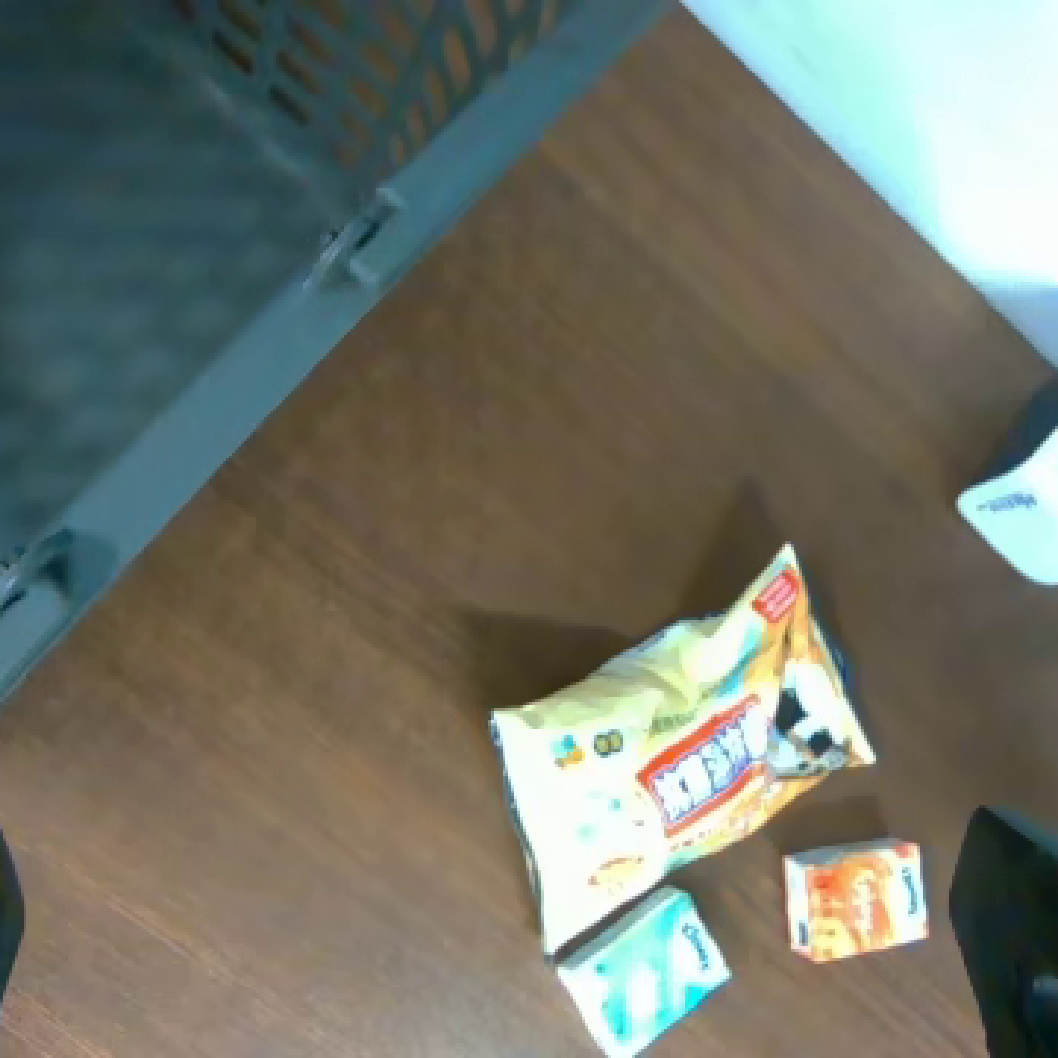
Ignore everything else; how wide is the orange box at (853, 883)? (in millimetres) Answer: 57 mm.
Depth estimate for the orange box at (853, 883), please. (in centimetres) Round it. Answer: 53 cm.
